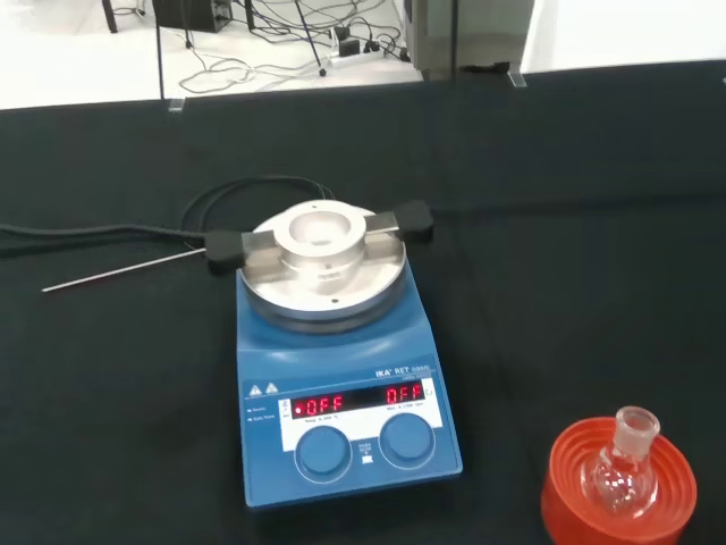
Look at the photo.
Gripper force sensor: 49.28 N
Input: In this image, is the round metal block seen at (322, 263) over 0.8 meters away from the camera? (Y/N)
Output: N.
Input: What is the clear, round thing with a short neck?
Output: It is a small glass flask.
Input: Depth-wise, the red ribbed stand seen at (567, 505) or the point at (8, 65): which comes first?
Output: red ribbed stand seen at (567, 505)
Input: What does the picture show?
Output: A blue hotplate stirrer with a metal block on top sits on a black-covered table, near a small glass flask in a red holder.
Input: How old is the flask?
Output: Can't tell from a photo.
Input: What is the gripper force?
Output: The gripper force is 49.28 N.
